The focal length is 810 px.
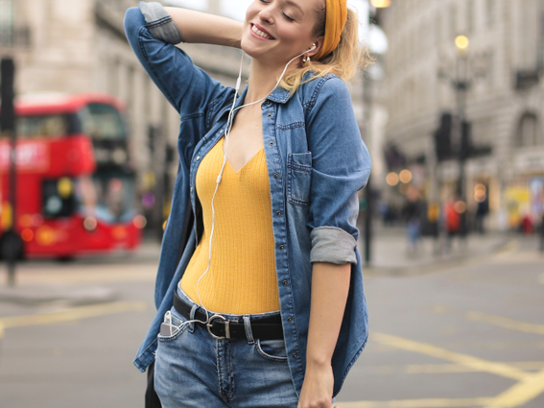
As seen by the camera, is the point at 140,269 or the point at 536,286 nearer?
the point at 536,286

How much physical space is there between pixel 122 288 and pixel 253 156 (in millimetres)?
12452

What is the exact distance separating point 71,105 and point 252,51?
18474mm

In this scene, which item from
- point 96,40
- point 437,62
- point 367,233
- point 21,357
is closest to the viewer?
point 21,357

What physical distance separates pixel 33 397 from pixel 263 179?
4451 millimetres

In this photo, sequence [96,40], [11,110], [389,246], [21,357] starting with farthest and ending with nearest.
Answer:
[96,40]
[389,246]
[11,110]
[21,357]

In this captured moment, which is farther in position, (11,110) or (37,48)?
(37,48)

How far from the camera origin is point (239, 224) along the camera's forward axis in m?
1.91

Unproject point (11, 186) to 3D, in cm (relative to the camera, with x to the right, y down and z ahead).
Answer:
(-425, -28, 1316)

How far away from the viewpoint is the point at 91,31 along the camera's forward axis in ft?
106

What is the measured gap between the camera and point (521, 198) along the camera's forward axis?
39.6 metres

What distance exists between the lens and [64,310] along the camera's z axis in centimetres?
1085

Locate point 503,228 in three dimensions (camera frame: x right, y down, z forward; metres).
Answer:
(11.27, 1.21, 40.01)

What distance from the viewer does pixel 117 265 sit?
1998cm

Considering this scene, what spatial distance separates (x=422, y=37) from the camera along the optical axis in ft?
185

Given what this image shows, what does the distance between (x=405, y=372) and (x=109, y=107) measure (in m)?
15.3

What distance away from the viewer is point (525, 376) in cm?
645

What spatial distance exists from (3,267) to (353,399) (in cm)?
1570

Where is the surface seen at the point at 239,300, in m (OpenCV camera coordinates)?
(-0.08, 0.22, 1.89)

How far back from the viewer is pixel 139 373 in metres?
6.72

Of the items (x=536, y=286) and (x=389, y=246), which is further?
(x=389, y=246)

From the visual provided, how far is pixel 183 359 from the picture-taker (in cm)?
195

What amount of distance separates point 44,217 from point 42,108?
8.80ft
